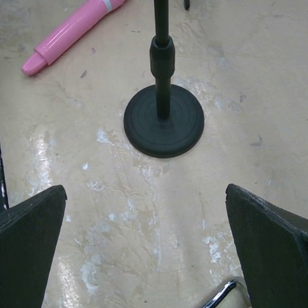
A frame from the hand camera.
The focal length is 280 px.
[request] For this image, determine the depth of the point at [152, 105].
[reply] Around 38.2 cm.
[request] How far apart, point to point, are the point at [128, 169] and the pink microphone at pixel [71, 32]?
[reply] Around 23.4 cm.
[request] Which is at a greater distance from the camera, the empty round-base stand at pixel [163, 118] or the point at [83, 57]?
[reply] The point at [83, 57].
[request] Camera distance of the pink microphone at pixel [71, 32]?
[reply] Around 42.4 cm.
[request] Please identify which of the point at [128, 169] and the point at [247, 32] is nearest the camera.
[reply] The point at [128, 169].
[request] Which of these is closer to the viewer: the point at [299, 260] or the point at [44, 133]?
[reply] The point at [299, 260].
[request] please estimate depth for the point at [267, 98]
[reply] Around 39.9 cm.
